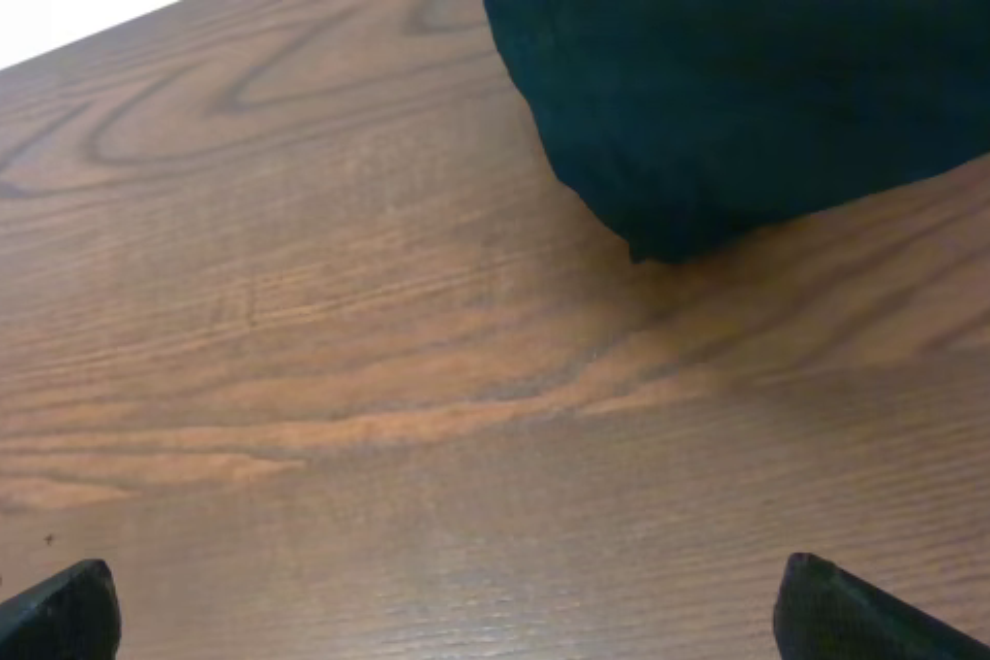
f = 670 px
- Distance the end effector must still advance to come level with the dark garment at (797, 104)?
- Around 232 millimeters to go.
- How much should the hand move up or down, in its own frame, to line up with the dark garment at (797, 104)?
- Shift 56 millimeters up.
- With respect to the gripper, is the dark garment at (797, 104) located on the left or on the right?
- Should be right.
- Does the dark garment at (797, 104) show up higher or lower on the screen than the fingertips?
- In the 2D image, the dark garment at (797, 104) appears higher than the fingertips.
